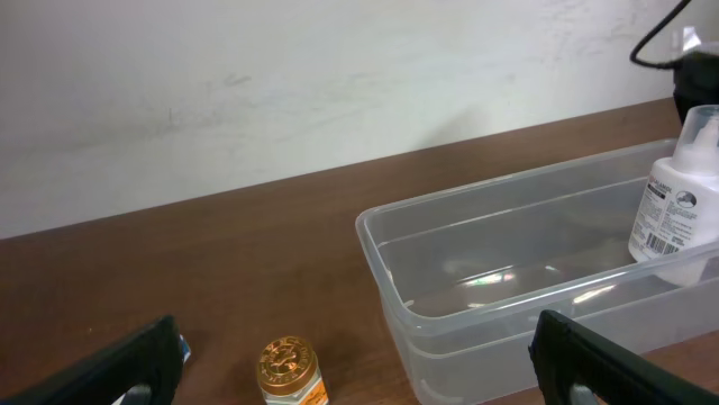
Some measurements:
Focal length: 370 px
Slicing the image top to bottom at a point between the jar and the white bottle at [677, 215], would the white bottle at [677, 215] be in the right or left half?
right

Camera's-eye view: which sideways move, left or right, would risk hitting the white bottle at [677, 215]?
right

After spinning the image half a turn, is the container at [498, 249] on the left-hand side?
yes

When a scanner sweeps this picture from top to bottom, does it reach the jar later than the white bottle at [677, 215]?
yes

